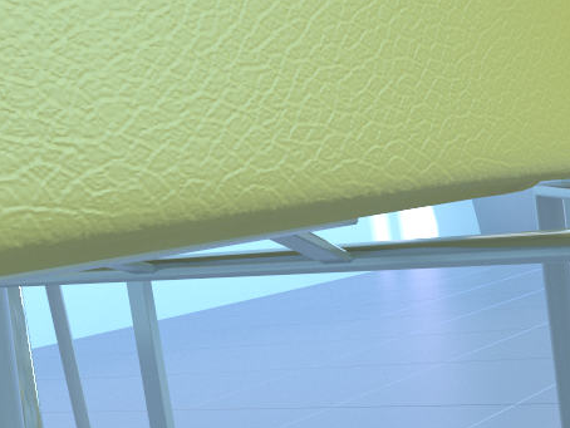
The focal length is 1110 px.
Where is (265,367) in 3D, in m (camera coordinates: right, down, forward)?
(-0.04, 0.35, 2.53)

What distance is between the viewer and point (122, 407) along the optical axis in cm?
225

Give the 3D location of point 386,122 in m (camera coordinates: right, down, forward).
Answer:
(0.02, -0.02, 0.22)

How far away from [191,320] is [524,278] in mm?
1236

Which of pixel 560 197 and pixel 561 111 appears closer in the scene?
pixel 561 111

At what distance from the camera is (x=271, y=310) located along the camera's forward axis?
13.3 feet

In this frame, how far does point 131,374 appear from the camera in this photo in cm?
278

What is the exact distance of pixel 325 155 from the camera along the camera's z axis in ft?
0.67

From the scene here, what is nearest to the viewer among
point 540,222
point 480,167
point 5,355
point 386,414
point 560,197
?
point 480,167

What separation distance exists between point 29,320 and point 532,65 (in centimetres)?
385

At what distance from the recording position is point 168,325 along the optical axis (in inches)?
161

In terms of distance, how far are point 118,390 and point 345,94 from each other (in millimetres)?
2367

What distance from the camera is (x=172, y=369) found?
108 inches

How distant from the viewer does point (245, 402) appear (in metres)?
2.07

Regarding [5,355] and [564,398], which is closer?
[5,355]

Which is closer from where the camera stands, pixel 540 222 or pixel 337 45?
pixel 337 45

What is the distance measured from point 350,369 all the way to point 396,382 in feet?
0.83

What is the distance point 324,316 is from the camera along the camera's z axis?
138 inches

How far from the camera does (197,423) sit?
1.93 metres

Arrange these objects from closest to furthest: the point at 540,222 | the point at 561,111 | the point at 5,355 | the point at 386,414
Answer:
the point at 561,111
the point at 5,355
the point at 540,222
the point at 386,414

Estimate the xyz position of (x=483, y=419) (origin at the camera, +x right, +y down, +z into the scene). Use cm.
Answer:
(29, 30, 158)

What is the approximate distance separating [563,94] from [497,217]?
599 centimetres

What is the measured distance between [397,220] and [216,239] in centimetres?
545
